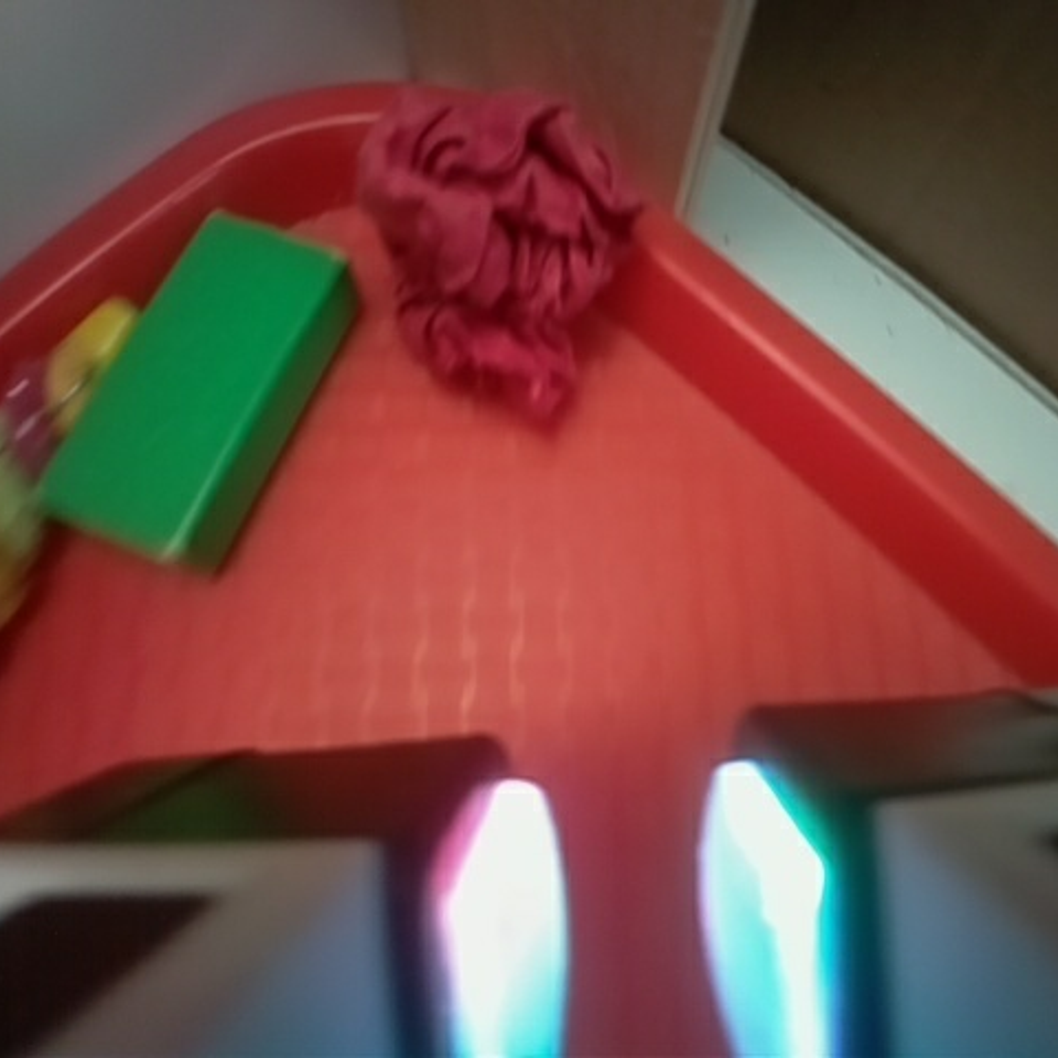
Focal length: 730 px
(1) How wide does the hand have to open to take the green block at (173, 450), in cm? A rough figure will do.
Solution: ~3 cm
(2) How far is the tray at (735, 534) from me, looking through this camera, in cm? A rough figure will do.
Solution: ~14 cm
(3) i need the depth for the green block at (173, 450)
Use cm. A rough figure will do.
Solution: ~12 cm
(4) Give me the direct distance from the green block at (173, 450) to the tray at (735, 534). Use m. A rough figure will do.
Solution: ~0.10 m
